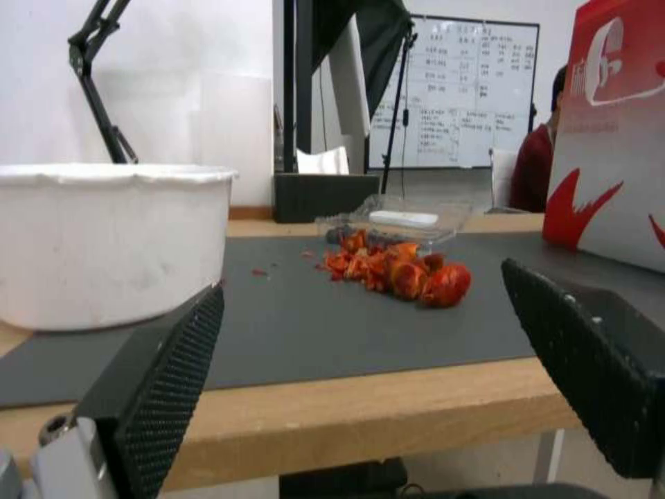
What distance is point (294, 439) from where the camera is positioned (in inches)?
6.77

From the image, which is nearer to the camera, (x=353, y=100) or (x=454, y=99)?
(x=353, y=100)

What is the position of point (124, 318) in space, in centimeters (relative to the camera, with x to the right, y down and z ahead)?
(-16.7, 4.0, 26.9)

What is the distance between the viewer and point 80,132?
2.300 ft

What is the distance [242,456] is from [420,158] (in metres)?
2.711

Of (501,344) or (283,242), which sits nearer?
(501,344)

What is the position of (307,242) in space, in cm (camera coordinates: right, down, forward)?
(-3.9, -1.1, 53.6)

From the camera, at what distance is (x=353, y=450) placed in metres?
0.178

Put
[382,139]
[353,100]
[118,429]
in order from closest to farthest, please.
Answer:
[118,429]
[353,100]
[382,139]

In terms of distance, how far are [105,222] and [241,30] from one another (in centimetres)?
58.5

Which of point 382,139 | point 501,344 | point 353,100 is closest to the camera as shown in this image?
point 501,344

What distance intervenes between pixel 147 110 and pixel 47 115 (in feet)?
0.634

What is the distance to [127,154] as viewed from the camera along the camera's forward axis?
23.80 inches

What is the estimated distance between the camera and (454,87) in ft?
8.639

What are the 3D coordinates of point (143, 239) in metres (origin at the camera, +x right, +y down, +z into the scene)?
(-0.145, -0.007, 0.258)

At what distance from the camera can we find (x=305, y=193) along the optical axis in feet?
2.274

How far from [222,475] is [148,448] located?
10.6cm

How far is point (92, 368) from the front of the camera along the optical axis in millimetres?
216

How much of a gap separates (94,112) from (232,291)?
1.564ft

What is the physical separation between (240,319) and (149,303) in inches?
2.92

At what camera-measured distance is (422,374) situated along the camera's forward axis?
0.705 feet

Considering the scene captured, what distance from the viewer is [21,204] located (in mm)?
222

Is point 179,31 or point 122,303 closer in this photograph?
point 122,303
